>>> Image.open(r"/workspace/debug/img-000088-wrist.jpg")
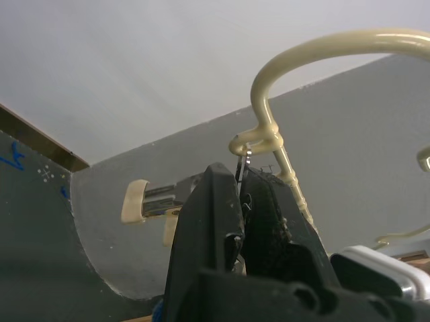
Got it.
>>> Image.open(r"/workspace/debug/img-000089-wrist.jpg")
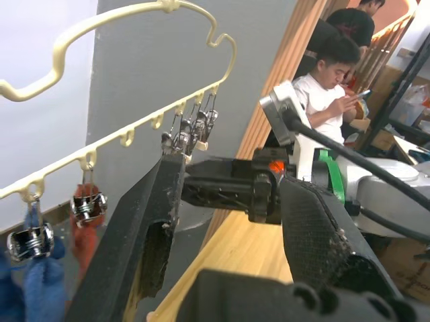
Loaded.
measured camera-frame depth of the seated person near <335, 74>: 1041 millimetres
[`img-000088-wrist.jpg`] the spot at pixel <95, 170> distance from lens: 819 millimetres
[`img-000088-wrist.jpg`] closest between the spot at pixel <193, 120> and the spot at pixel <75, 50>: the spot at pixel <75, 50>
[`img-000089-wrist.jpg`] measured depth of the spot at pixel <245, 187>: 185 millimetres
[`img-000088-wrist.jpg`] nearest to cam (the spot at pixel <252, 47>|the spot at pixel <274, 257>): the spot at pixel <274, 257>
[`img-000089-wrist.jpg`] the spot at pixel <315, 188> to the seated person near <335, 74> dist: 1114 millimetres
